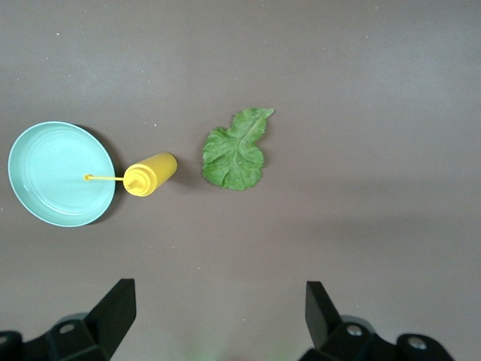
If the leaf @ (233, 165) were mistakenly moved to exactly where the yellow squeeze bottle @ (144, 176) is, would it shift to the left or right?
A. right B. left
B
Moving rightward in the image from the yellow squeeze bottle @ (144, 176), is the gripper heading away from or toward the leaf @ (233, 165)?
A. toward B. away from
A
